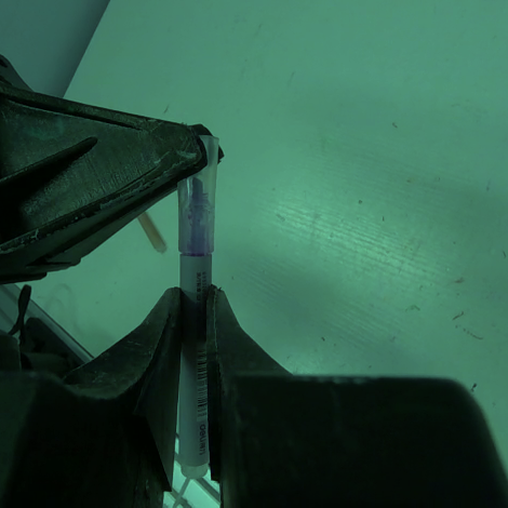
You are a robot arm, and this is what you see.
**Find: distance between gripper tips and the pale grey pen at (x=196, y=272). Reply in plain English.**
The pale grey pen at (x=196, y=272) is located 0.5 inches from the end effector's fingertips.

